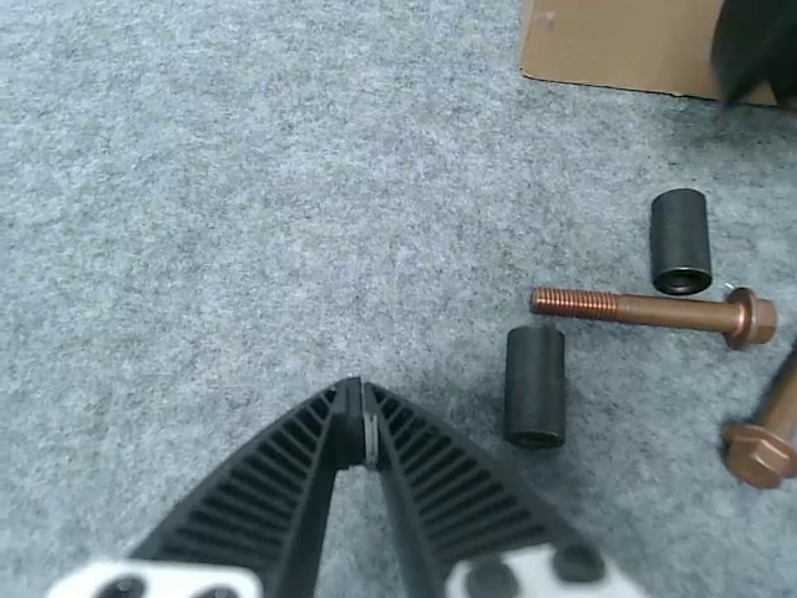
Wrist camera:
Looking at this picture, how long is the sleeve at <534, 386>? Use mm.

I'd put the sleeve at <534, 386> at 30 mm.

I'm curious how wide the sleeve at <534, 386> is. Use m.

The sleeve at <534, 386>: about 0.015 m.

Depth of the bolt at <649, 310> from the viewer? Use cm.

I'd estimate 14.9 cm.

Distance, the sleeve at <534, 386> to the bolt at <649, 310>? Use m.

roughly 0.039 m

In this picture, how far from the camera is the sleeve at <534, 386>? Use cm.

Approximately 13.8 cm.

